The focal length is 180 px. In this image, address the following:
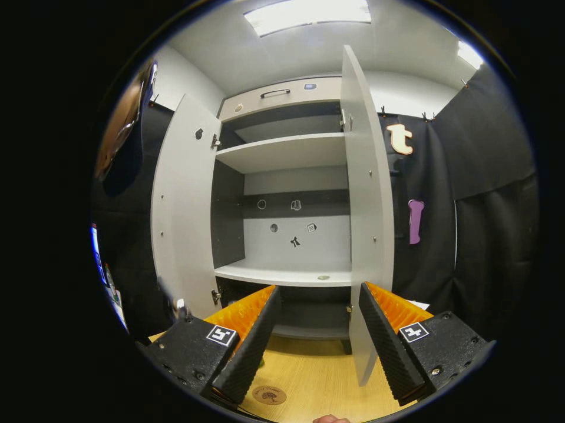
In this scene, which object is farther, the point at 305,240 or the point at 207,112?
the point at 305,240

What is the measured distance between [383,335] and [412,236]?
3.185 feet

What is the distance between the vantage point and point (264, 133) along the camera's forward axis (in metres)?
0.71

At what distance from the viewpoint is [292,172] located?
778mm

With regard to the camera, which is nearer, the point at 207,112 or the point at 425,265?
the point at 207,112

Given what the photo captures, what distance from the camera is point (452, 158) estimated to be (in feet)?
2.08

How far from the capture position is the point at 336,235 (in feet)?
2.30

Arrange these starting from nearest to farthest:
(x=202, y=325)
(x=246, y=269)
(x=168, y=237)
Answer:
(x=202, y=325)
(x=168, y=237)
(x=246, y=269)

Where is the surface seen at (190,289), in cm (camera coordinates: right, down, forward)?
(-30.0, 25.4, 43.4)

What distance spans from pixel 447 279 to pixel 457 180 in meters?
0.73

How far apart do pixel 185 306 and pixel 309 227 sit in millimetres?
598

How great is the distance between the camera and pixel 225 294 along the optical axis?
59.4 cm

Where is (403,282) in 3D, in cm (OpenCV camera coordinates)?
(68.8, 46.3, 77.7)

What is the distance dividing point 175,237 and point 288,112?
1.943 feet

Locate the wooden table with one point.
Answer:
[319, 375]

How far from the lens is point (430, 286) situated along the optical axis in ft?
2.31

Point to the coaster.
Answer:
(270,395)

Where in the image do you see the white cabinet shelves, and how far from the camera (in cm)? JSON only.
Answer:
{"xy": [284, 272], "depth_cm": 55.4}

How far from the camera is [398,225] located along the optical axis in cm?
78.5

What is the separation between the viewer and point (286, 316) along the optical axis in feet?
1.75
